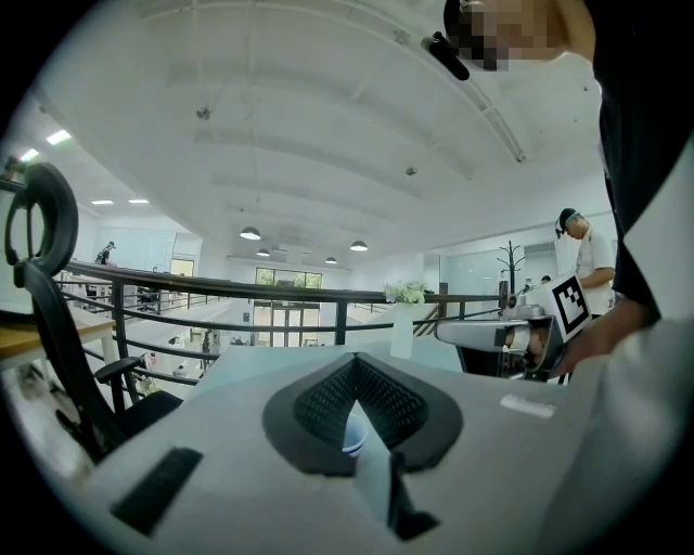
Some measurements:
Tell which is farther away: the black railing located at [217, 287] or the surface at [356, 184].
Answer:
the surface at [356, 184]
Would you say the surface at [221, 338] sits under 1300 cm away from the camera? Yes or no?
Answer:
yes
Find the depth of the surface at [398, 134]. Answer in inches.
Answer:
89.3 in
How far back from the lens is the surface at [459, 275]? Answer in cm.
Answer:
483.1 cm
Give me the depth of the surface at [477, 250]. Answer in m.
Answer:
4.317 m
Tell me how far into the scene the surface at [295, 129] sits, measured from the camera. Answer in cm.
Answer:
225.1 cm
